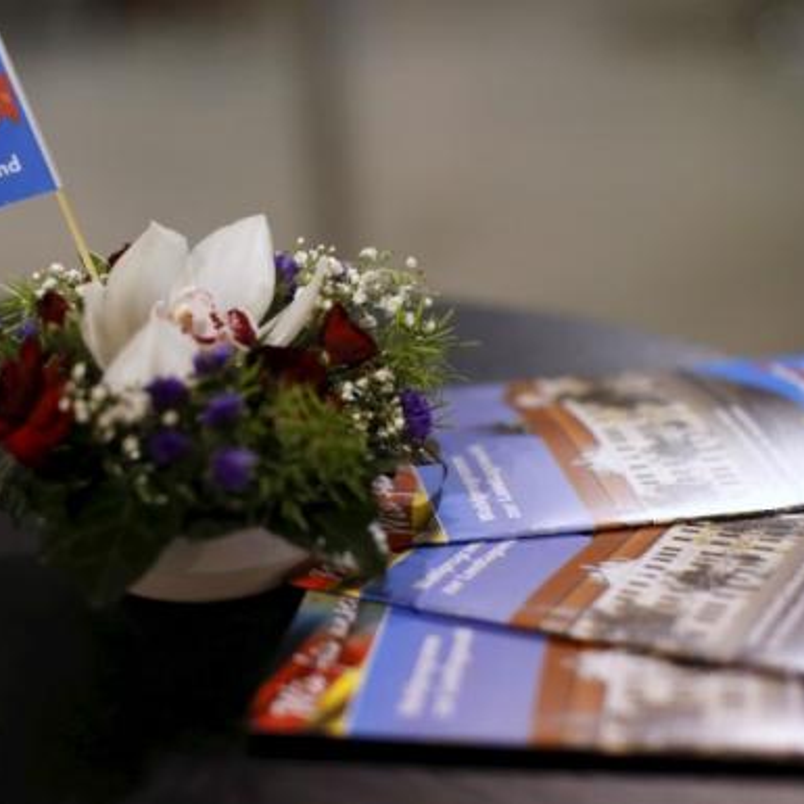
1. What depth would a depth sensor at the camera report for the wooden stick?
Its depth is about 30.1 inches.
2. What depth would a depth sensor at the camera report for the flower arrangement?
Its depth is about 26.5 inches.
3. What depth would a depth sensor at the camera report for the white orchid flower near (188, 301)?
Its depth is about 27.3 inches.
